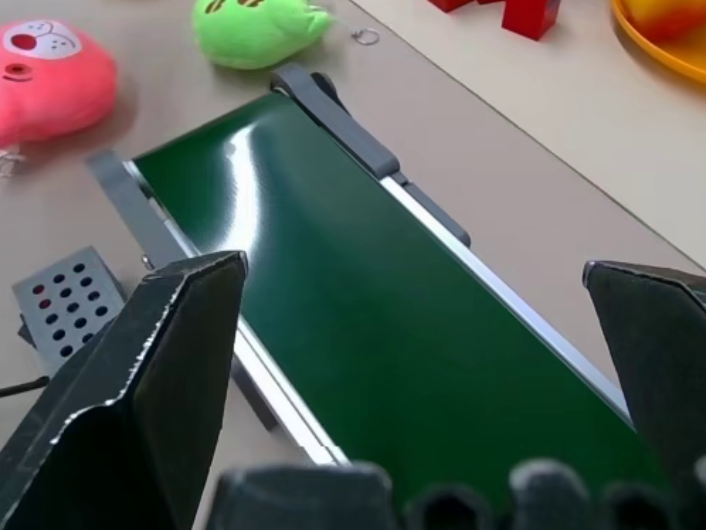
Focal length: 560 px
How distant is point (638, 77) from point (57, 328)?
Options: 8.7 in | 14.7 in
14.7 in
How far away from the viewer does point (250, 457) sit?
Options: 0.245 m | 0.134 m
0.245 m
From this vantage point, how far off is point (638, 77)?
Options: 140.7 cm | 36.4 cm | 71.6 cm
36.4 cm
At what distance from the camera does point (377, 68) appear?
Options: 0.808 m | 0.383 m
0.383 m
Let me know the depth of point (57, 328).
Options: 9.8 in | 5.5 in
9.8 in
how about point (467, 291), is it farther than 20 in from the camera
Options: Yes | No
No
